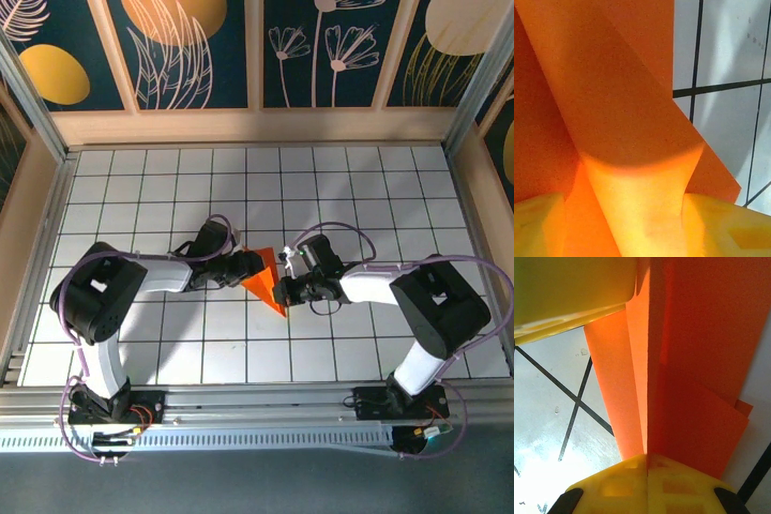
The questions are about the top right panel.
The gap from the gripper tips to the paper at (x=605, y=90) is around 0.041 metres.
